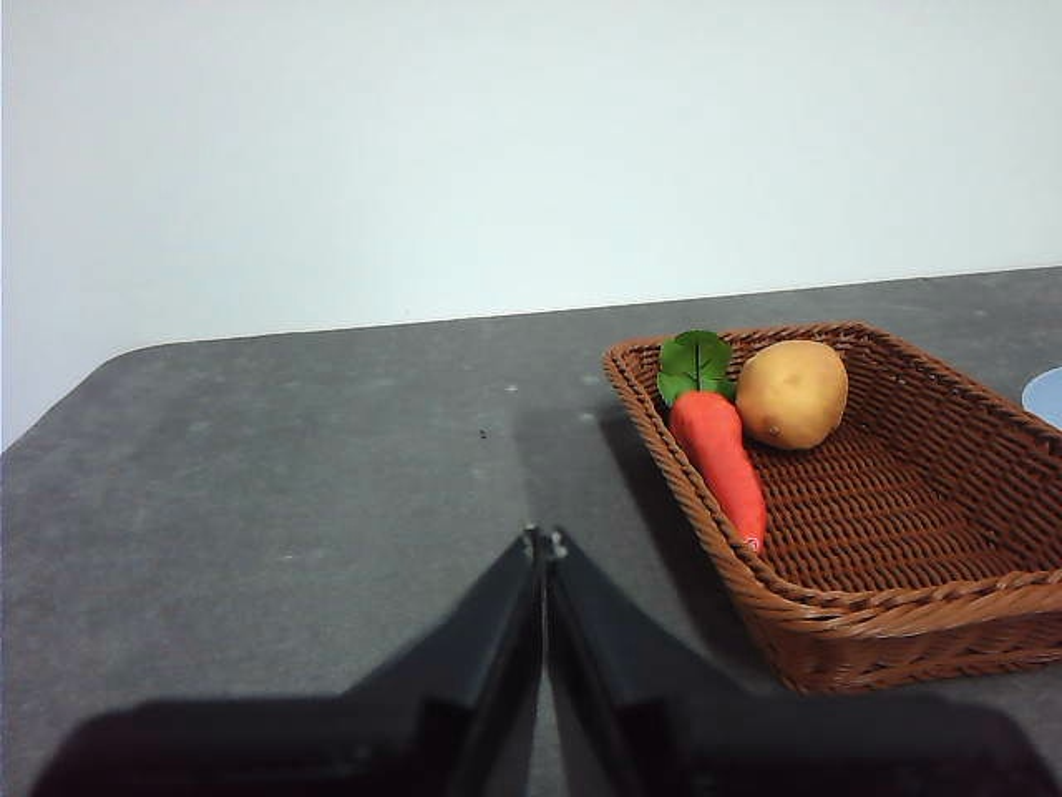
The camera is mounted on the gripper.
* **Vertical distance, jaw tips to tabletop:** 15.7cm
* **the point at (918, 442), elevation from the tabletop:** 2.6cm
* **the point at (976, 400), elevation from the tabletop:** 5.9cm
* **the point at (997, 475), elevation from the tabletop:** 3.6cm
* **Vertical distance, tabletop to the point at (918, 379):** 5.3cm
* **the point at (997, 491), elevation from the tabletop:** 3.0cm
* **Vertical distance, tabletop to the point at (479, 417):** 0.0cm
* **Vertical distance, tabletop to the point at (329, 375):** 0.0cm
